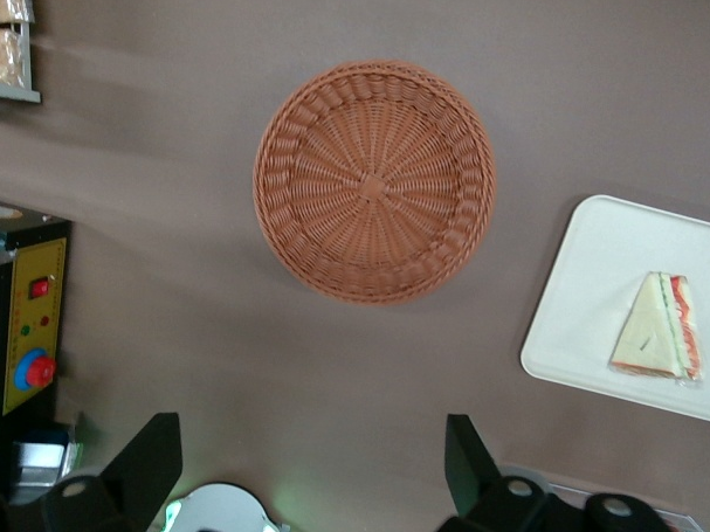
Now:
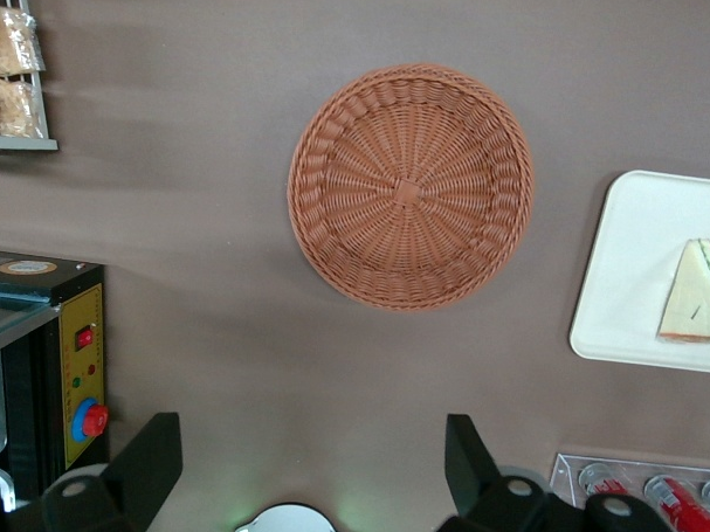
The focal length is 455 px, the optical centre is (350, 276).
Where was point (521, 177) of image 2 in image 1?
[483, 185]
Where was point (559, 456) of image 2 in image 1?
hidden
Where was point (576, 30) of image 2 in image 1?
[556, 49]
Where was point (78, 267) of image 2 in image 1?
[45, 218]
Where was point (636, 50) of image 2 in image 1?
[614, 76]
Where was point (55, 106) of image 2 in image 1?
[42, 60]
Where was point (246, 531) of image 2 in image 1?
[179, 505]
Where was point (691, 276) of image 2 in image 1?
[646, 308]
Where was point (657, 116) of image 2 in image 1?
[629, 144]
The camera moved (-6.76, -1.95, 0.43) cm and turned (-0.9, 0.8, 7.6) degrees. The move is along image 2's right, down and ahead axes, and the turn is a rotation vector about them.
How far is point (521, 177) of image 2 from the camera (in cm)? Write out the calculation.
Same point in image 1: (483, 185)
Lens distortion: small
Without the rotation = (483, 185) rotated by (0.9, -0.8, -7.6) degrees = (463, 162)
Shift in x = 463 - 521 = -58 px
Pixels from centre = 463 - 350 = 113 px
Depth = (focal length * move right - pixels from centre * move ahead) / shift = (455 * (-6.76) - 113 * 0.43) / (-58) = (-3075.8 - 48.59) / (-58) = -3124.39 / (-58) = 53.9 cm
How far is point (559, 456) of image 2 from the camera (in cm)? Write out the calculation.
Same point in image 1: hidden, so can't triangulate
Depth ≈ 69.8 cm
